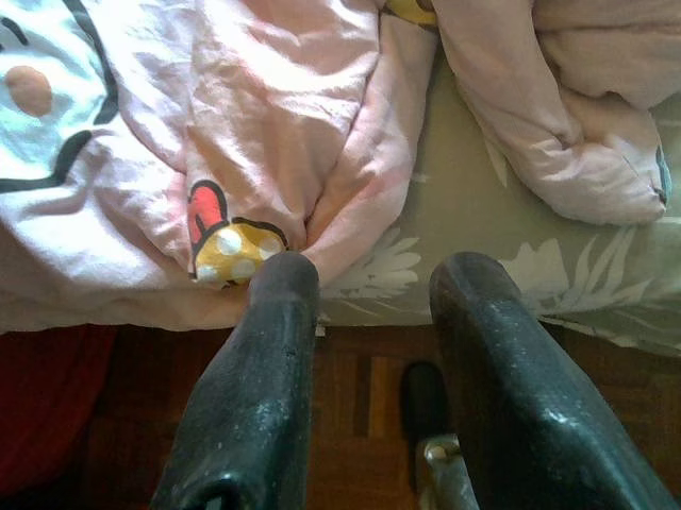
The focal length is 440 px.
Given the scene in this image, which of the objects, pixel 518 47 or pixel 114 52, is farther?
pixel 114 52

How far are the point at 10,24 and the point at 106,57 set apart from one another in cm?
5.7

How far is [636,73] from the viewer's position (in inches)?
9.18

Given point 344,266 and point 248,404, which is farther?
point 344,266

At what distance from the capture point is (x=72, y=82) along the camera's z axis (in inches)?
10.11

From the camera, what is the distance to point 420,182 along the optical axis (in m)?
0.266

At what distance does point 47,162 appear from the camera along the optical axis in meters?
0.247

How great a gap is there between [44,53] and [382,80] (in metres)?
0.208

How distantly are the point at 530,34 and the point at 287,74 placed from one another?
0.130 meters

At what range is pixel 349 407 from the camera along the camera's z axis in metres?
0.674

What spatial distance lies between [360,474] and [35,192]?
60.3cm

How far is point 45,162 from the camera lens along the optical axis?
0.247 meters

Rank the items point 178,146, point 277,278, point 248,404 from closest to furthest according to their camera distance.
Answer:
point 248,404, point 277,278, point 178,146

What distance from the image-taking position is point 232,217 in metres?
0.241

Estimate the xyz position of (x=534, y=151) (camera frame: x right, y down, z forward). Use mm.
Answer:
(114, -62, 252)

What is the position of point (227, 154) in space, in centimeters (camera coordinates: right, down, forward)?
(-6.7, -5.8, 24.4)

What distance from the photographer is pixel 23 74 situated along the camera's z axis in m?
0.249

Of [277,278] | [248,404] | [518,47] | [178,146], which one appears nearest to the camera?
[248,404]

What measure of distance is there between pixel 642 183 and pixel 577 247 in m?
0.054

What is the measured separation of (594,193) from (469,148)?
0.258 feet

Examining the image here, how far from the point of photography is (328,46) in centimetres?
22.1

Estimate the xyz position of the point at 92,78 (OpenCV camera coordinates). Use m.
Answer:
(-0.155, -0.109, 0.260)
